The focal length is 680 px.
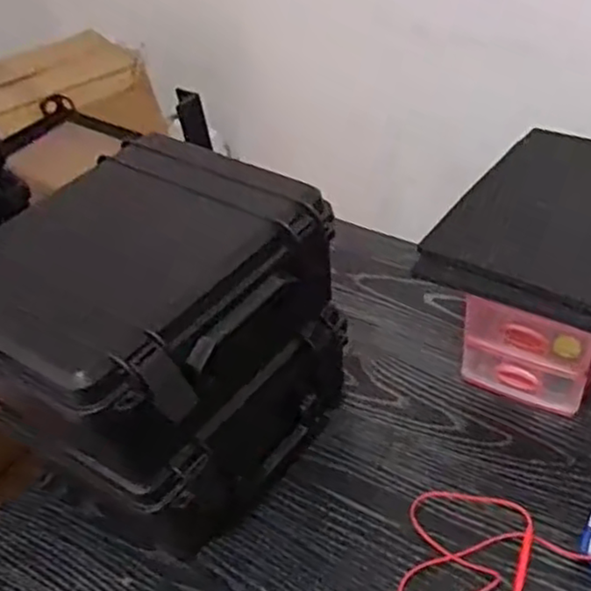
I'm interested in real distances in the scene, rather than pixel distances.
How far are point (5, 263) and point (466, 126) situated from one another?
1076mm

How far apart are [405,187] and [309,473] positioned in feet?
3.458

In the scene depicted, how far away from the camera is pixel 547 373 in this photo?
65.4cm

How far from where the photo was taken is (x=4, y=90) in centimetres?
130.5

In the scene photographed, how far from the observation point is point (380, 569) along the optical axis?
1.848 feet

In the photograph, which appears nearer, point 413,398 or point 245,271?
point 245,271

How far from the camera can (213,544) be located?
603 mm

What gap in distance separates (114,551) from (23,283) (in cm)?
25.9

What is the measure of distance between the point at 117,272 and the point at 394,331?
313 millimetres

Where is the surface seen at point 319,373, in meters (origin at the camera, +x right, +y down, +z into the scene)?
(0.026, 0.078, 0.648)

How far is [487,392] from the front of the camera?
0.701 m

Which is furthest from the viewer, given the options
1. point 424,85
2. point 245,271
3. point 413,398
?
point 424,85

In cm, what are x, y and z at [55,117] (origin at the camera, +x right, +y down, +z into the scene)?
(-33.8, -24.3, 109.8)

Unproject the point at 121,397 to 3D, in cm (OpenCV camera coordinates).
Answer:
(-11.3, 7.1, 46.1)

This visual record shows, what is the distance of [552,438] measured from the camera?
0.640m

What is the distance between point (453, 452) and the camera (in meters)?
0.649

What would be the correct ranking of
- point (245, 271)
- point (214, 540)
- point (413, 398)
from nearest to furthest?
point (245, 271), point (214, 540), point (413, 398)

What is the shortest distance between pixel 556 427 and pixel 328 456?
236mm

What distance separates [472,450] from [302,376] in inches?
7.35

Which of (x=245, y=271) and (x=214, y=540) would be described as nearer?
(x=245, y=271)

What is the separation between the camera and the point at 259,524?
0.614 metres

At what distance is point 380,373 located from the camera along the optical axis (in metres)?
0.741
